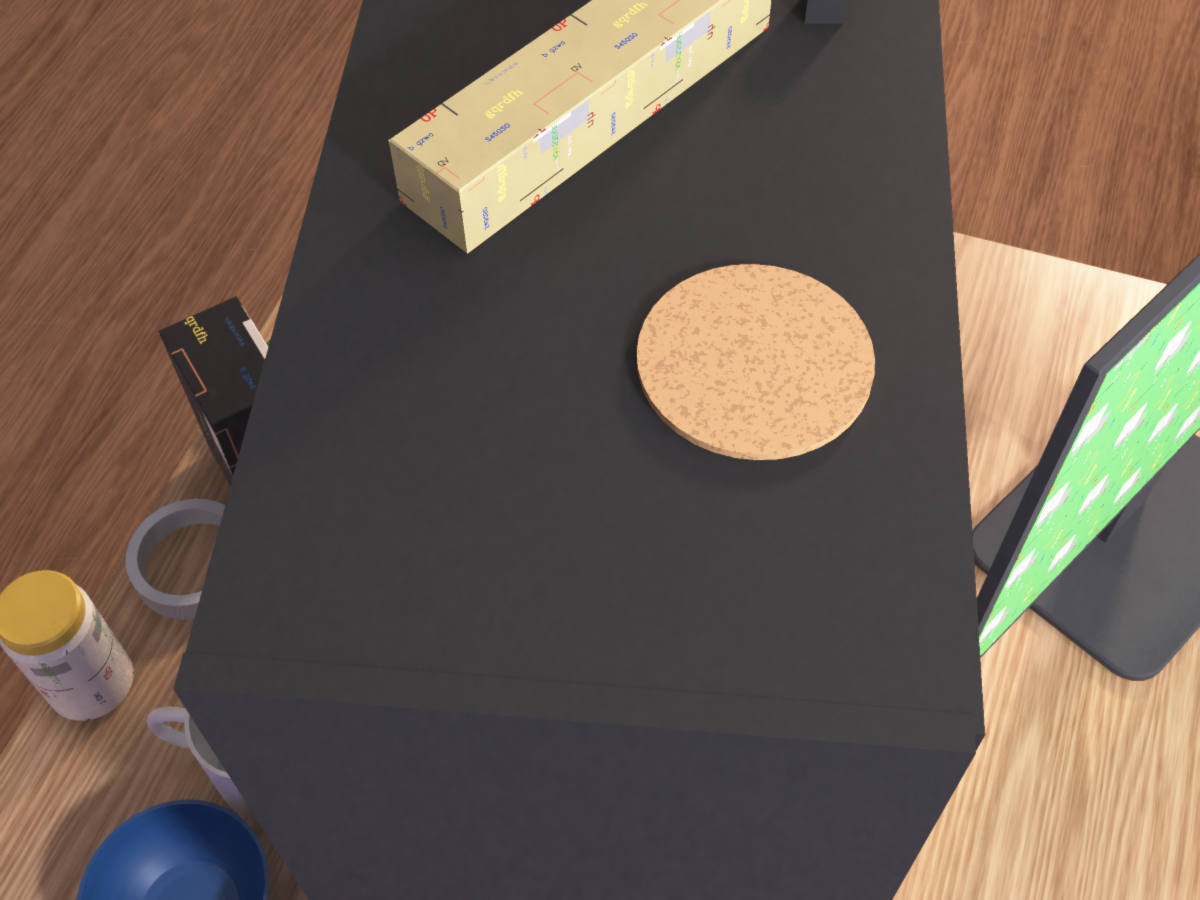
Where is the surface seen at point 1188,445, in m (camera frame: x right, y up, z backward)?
(0.474, 0.004, -1.142)

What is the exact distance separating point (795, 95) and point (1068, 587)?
57.2 centimetres

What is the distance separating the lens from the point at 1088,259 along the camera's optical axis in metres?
2.388

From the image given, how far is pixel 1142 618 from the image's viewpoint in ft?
3.471

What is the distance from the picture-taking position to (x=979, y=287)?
4.090 ft

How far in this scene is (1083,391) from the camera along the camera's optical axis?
0.623 meters

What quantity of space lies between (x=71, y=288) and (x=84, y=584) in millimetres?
575

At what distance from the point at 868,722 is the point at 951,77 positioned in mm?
2363

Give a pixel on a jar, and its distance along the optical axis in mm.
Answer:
[63,645], 944 mm

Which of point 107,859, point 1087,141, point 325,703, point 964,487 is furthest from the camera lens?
point 1087,141

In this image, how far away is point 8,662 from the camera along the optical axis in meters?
2.002

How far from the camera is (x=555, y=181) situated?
60.7 centimetres

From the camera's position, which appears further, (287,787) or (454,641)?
(287,787)

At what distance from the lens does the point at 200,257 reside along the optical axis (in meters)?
2.411

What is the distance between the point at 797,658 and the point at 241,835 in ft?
1.927

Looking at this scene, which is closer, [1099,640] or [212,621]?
[212,621]

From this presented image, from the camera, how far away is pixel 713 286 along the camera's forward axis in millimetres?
575

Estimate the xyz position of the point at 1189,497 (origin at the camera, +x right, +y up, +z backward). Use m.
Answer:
(0.463, -0.037, -1.115)
